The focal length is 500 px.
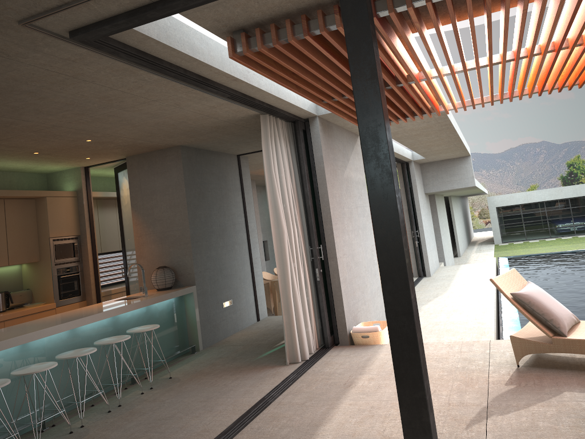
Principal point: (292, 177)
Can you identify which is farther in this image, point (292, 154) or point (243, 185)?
point (243, 185)

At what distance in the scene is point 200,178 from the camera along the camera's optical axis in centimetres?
781

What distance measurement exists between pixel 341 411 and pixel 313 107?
3.68m

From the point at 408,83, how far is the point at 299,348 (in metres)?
3.23

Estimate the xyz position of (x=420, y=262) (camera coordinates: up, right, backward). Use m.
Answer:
(-2.37, 3.56, -14.00)

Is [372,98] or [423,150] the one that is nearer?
[372,98]

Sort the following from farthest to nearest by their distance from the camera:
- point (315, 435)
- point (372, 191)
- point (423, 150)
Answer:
point (423, 150) > point (315, 435) > point (372, 191)

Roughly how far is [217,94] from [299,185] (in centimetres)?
215

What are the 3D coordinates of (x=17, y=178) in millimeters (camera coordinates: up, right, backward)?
(-24, -4291, -7876)

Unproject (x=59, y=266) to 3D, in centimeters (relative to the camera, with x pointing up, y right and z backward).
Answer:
(-134, -352, -763)

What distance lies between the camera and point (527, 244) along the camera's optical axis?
26392 mm

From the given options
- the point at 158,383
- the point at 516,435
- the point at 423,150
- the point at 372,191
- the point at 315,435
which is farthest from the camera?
the point at 423,150

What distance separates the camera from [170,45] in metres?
3.64

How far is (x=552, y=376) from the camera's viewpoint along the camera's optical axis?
437 cm

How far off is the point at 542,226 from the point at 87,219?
88.3 ft

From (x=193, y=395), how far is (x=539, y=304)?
11.4ft

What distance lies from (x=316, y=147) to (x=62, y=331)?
11.9 feet

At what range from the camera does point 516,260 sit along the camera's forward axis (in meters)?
15.0

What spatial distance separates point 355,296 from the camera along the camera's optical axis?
22.7 ft

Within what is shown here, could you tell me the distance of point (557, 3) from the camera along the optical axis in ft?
11.0

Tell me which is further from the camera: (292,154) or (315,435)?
(292,154)

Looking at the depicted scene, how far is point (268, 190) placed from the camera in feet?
19.7

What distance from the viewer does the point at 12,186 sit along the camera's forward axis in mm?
7783
